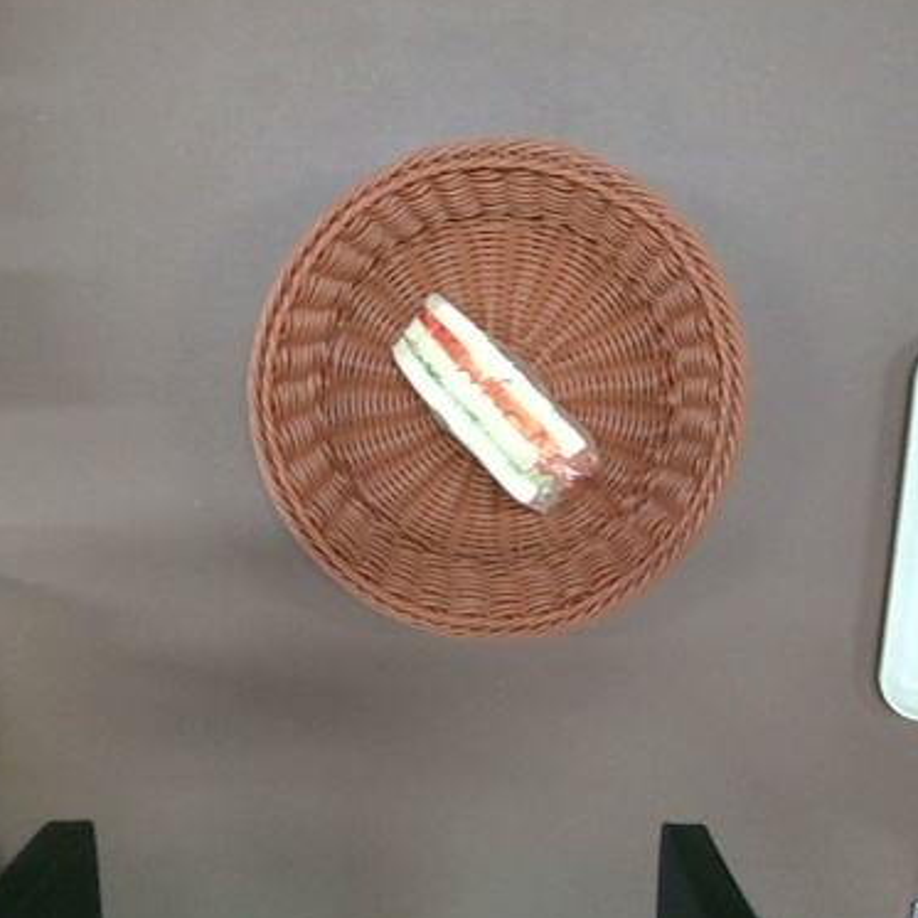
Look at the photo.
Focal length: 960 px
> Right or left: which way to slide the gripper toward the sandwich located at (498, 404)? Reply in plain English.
Hmm, right.
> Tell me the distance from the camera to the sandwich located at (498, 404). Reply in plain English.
Close to 523 millimeters.
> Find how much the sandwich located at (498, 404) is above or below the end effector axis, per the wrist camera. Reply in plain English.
The sandwich located at (498, 404) is 61 millimeters up.
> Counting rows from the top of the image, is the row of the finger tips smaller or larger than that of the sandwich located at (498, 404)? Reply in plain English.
The row number is larger for the finger tips.
